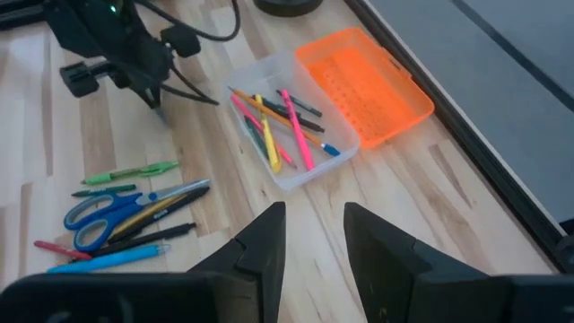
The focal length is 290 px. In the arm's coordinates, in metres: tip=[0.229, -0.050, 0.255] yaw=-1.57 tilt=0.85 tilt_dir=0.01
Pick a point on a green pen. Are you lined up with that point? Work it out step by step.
Green pen: pixel (156, 169)
Spot straight below the gripper: (297, 285)
Gap right in the image ≈ -0.203 m
Gap up in the image ≈ 0.155 m
Image right, in the arm's axes = (cos(yaw), sin(yaw)) = (cos(-1.57), sin(-1.57)) = (0.001, -1.000)
Image up, in the arm's axes = (-sin(yaw), cos(yaw)) = (1.000, 0.001)
Move = gap right × image right + gap up × image up = -0.203 × (0.001, -1.000) + 0.155 × (1.000, 0.001) = (0.155, 0.203) m
Goal = tip + move = (0.229, -0.050) + (0.155, 0.203) = (0.384, 0.153) m
Distance to move = √(0.155² + 0.203²) = 0.255 m
Lined up (within 0.02 m)? 0.255 ≥ 0.02, so no
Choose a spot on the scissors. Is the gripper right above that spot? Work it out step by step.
Scissors: pixel (126, 205)
Spot straight below the gripper: (297, 285)
Gap right in the image ≈ -0.230 m
Gap up in the image ≈ 0.098 m
Image right, in the arm's axes = (cos(yaw), sin(yaw)) = (cos(-1.57), sin(-1.57)) = (0.001, -1.000)
Image up, in the arm's axes = (-sin(yaw), cos(yaw)) = (1.000, 0.001)
Move = gap right × image right + gap up × image up = -0.230 × (0.001, -1.000) + 0.098 × (1.000, 0.001) = (0.098, 0.230) m
Goal = tip + move = (0.229, -0.050) + (0.098, 0.230) = (0.327, 0.180) m
Distance to move = √(0.098² + 0.230²) = 0.250 m
Lined up (within 0.02 m)? 0.250 ≥ 0.02, so no
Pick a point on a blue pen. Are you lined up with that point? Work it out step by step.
Blue pen: pixel (142, 252)
Spot straight below the gripper: (297, 285)
Gap right in the image ≈ -0.195 m
Gap up in the image ≈ 0.036 m
Image right, in the arm's axes = (cos(yaw), sin(yaw)) = (cos(-1.57), sin(-1.57)) = (0.001, -1.000)
Image up, in the arm's axes = (-sin(yaw), cos(yaw)) = (1.000, 0.001)
Move = gap right × image right + gap up × image up = -0.195 × (0.001, -1.000) + 0.036 × (1.000, 0.001) = (0.036, 0.195) m
Goal = tip + move = (0.229, -0.050) + (0.036, 0.195) = (0.265, 0.145) m
Distance to move = √(0.036² + 0.195²) = 0.198 m
Lined up (within 0.02 m)? 0.198 ≥ 0.02, so no
